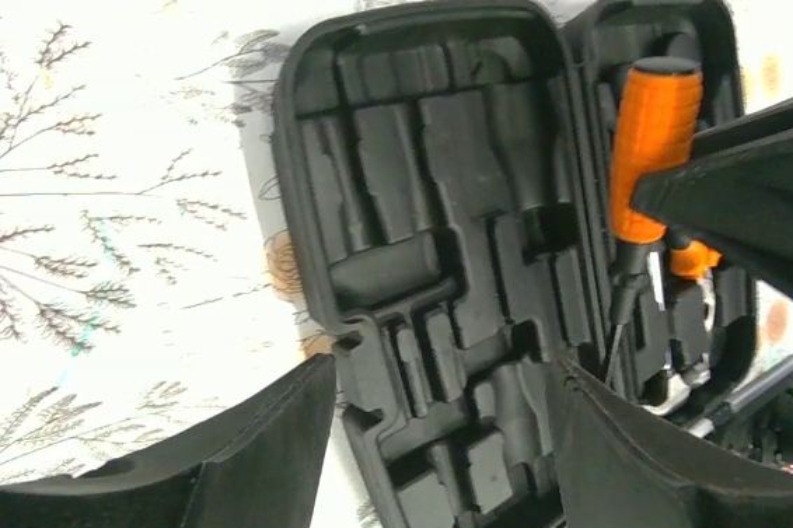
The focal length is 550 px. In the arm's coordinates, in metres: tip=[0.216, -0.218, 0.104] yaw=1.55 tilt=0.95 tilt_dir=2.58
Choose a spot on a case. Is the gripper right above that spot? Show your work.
Case: at (443, 129)
Spot straight below the gripper: (341, 334)
Error right in the picture ≈ 0.049 m
Error up in the picture ≈ 0.080 m
Picture right, in the arm's axes = (cos(yaw), sin(yaw)) = (cos(1.55), sin(1.55)) = (0.021, 1.000)
Picture up, in the arm's axes = (-sin(yaw), cos(yaw)) = (-1.000, 0.021)
Move = error right × picture right + error up × picture up = 0.049 × (0.021, 1.000) + 0.080 × (-1.000, 0.021) = (-0.079, 0.051) m
Goal = tip + move = (0.216, -0.218) + (-0.079, 0.051) = (0.137, -0.167) m
Distance to move = √((-0.079)² + 0.051²) = 0.094 m
Lined up (within 0.02 m)? 0.094 ≥ 0.02, so no
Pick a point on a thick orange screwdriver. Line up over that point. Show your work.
Thick orange screwdriver: at (664, 87)
Spot straight below the gripper: (341, 334)
Error right in the picture ≈ 0.080 m
Error up in the picture ≈ 0.085 m
Picture right, in the arm's axes = (cos(yaw), sin(yaw)) = (cos(1.55), sin(1.55)) = (0.021, 1.000)
Picture up, in the arm's axes = (-sin(yaw), cos(yaw)) = (-1.000, 0.021)
Move = error right × picture right + error up × picture up = 0.080 × (0.021, 1.000) + 0.085 × (-1.000, 0.021) = (-0.083, 0.082) m
Goal = tip + move = (0.216, -0.218) + (-0.083, 0.082) = (0.133, -0.136) m
Distance to move = √((-0.083)² + 0.082²) = 0.117 m
Already lined up (within 0.02 m)? 0.117 ≥ 0.02, so no
